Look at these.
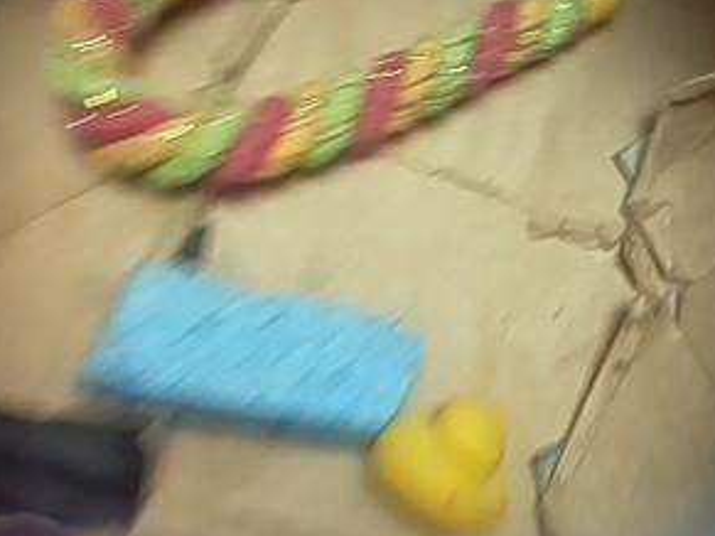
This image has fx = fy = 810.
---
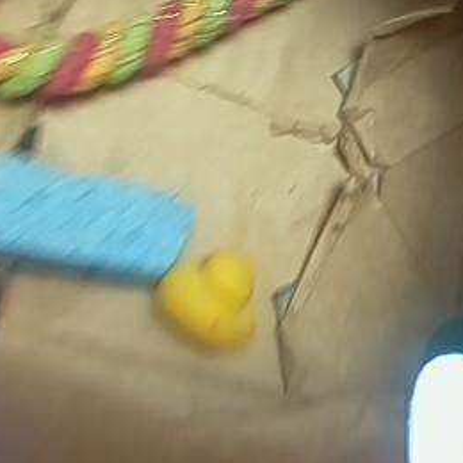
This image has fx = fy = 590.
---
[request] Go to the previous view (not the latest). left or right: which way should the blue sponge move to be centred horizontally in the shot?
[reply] Right
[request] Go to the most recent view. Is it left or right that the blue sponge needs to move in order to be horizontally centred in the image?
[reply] Right
